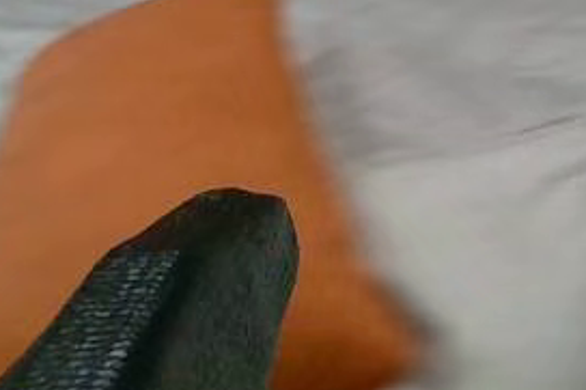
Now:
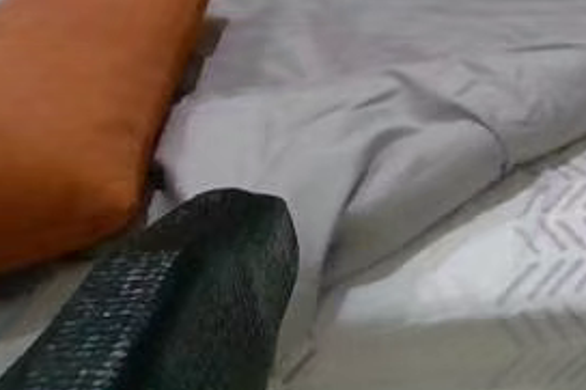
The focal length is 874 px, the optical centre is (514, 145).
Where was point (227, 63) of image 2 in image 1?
[320, 122]
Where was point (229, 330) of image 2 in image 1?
on the gripper
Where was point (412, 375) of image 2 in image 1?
out of view
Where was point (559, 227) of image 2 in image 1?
out of view
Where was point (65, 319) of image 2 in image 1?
on the gripper
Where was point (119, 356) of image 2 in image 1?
on the gripper
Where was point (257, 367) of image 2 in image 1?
on the gripper
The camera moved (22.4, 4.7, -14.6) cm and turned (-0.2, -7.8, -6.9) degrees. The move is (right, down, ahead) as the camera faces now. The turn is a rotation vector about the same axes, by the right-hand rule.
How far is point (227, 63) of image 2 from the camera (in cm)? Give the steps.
In image 1: (320, 122)
Lens distortion: small
Without the rotation = (320, 122) rotated by (0.2, 7.8, 6.9) degrees = (446, 104)
Disparity in x = 446 − 227 = 219 px
Pixels from centre = 446 − 514 = -68 px
Depth = (focal length × move right − pixels from centre × move ahead) ÷ disparity = (874 × 22.4 − (-68) × (-14.6)) ÷ 219 = (19577.6 − 992.8) ÷ 219 = 18584.8 ÷ 219 = 84.9 cm
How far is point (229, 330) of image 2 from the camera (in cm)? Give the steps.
In image 1: it moves with the camera, so can't triangulate
Depth ≈ 8.0 cm
